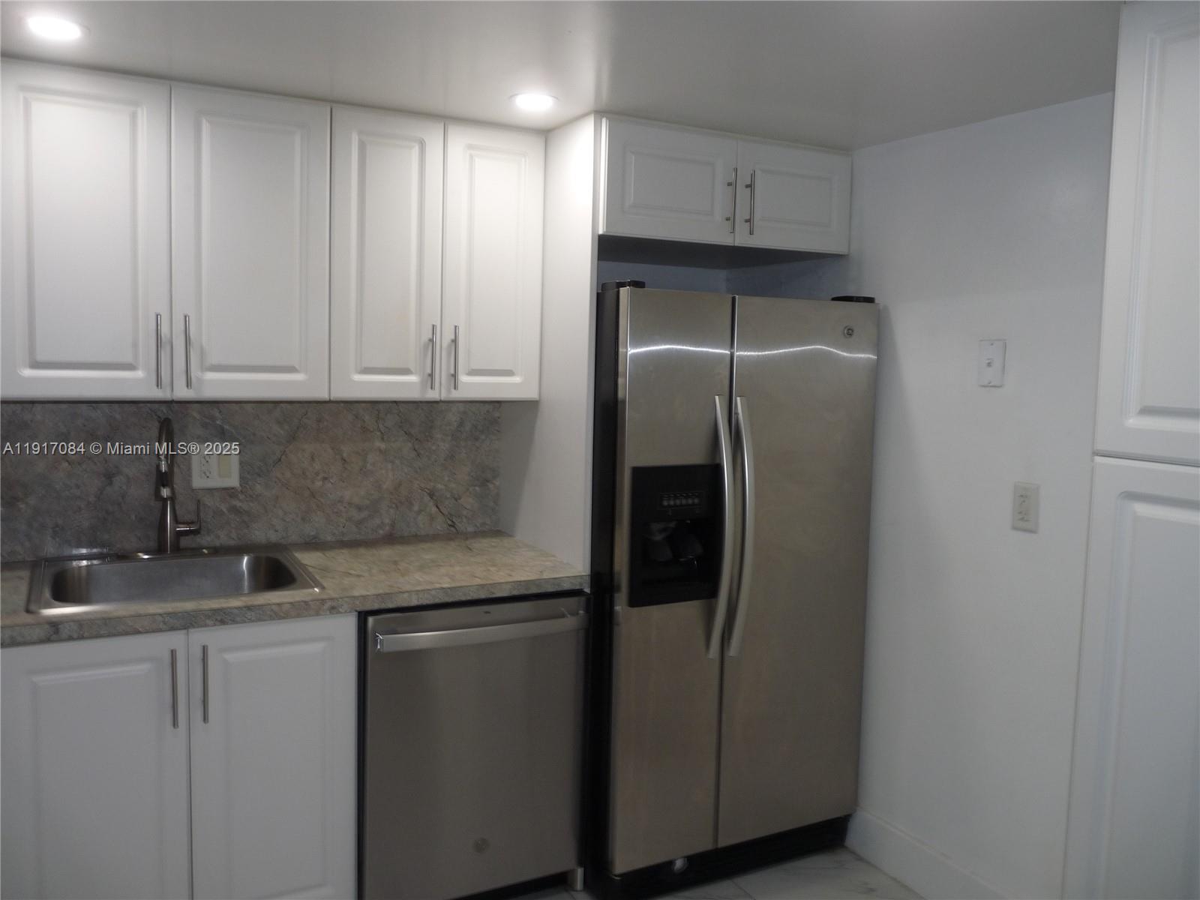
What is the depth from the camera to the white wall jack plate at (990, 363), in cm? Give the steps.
Edge pixels: (993, 339), (991, 388)
True size parallel to the image plane ≈ 12.5 cm
Apparent size = √((993 - 991)² + (388 - 339)²) = 49 px
Focal length ≈ 940 px
Distance from the camera = focal length · true size / apparent size = 940 · 12.5 / 49 = 239.8 cm
